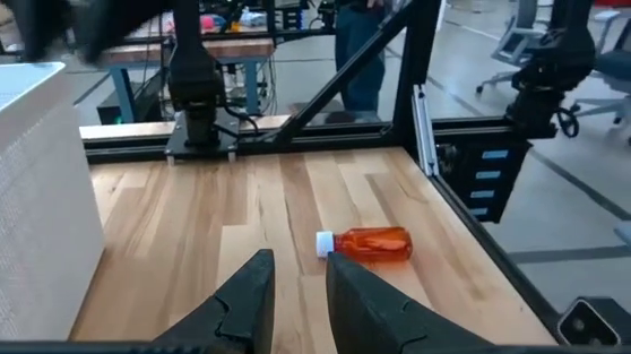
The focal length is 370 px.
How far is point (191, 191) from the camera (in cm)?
58.2
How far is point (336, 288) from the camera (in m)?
0.094
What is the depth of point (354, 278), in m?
0.087
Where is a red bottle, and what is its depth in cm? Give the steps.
Location: (368, 243)
Opposite edges: (317, 244), (412, 244)
Span in pixels = 412 - 317 = 95 px
Physical span ~ 10.9 cm
Depth = focal length * physical span / span in pixels = 370 * 10.9 / 95 = 42.5 cm
